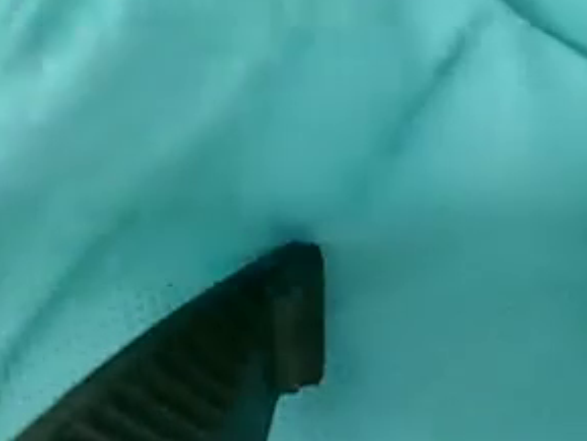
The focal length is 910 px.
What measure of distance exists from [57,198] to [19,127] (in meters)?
0.010

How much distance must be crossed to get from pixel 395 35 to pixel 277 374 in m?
0.045

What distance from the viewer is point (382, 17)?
0.112 m

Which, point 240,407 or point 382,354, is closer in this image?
point 240,407

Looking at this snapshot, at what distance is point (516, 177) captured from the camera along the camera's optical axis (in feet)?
0.379

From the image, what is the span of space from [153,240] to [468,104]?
0.046 m

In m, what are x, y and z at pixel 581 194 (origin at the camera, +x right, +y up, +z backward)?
(0.037, 0.003, -0.116)

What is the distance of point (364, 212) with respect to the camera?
123 mm

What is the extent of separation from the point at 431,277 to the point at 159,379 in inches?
1.64

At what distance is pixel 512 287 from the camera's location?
0.126 metres

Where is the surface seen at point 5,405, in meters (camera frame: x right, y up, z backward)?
(-0.037, -0.024, -0.128)

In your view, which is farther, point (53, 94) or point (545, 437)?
point (545, 437)

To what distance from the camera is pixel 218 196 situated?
0.405ft

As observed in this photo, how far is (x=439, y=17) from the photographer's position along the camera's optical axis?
0.366 feet

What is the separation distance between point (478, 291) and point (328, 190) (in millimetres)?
26

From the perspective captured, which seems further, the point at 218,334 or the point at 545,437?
the point at 545,437

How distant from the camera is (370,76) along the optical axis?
0.376ft

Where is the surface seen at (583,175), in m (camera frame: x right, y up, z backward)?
(0.037, 0.006, -0.114)

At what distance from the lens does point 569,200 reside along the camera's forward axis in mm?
116

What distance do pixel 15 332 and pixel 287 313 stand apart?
0.036 meters

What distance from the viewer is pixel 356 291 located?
0.128 metres
